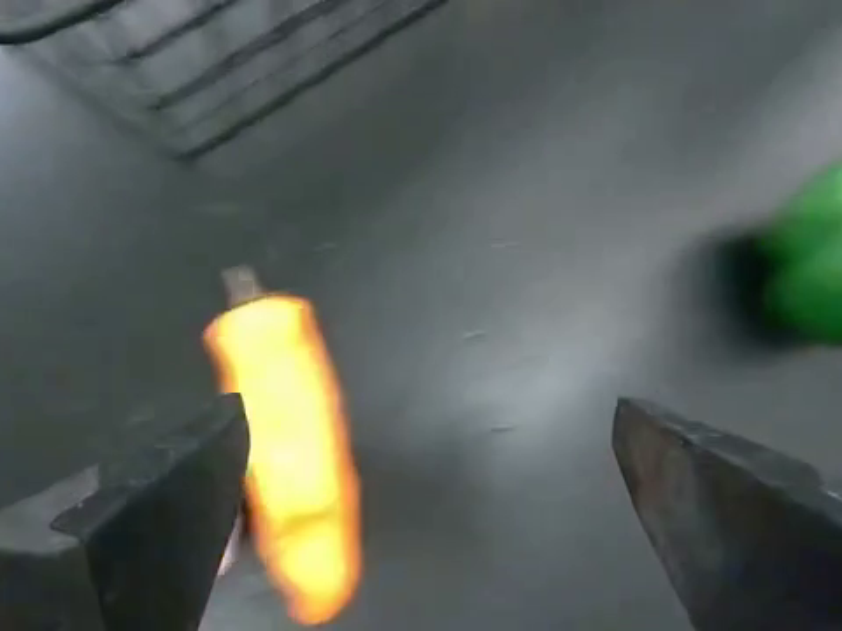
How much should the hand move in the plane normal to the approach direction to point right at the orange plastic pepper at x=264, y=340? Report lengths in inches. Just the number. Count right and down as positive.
-2.2, 0.9
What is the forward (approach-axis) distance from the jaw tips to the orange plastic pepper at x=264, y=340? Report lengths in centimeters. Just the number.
9.9
